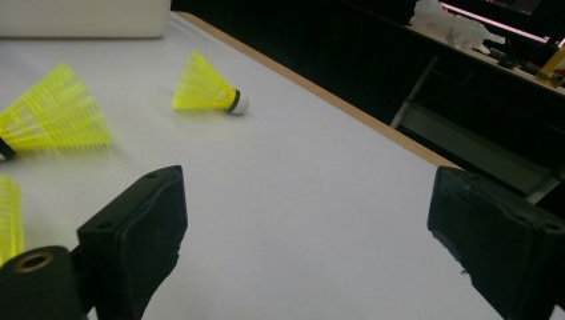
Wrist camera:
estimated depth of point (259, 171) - 27.6 cm
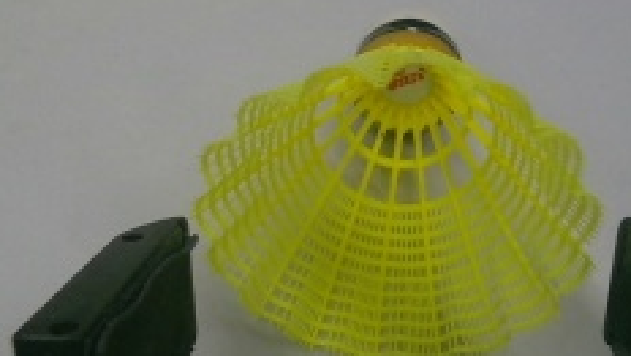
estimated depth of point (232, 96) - 15.5 cm
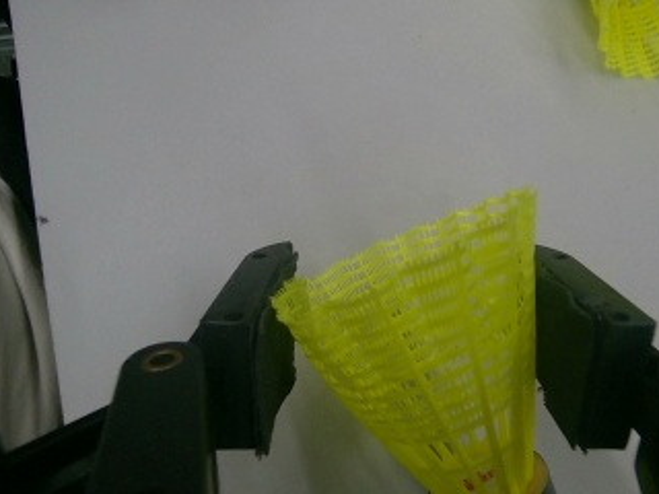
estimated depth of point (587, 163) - 16.2 cm
